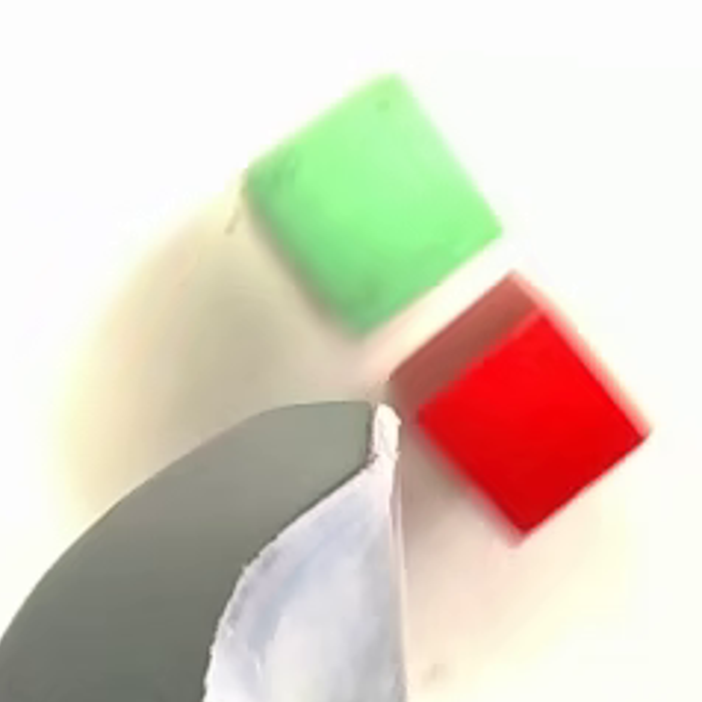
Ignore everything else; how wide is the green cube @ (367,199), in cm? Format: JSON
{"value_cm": 3.9}

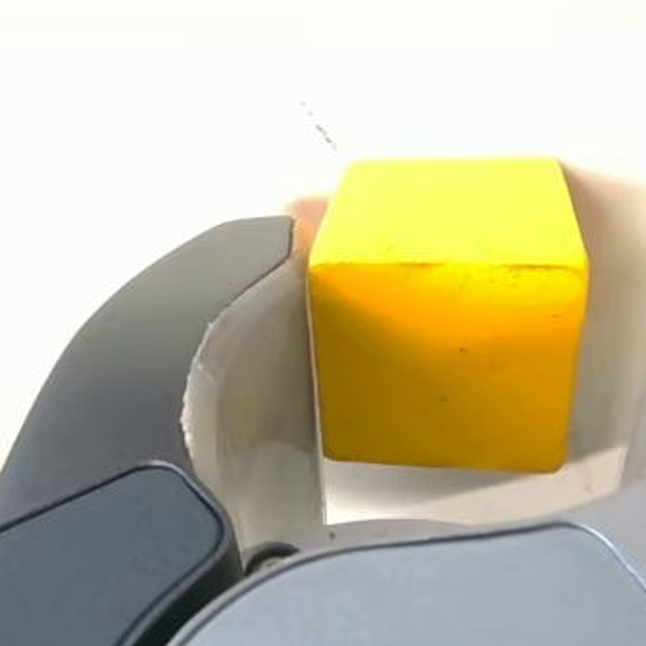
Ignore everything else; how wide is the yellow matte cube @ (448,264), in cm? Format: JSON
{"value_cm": 3.8}

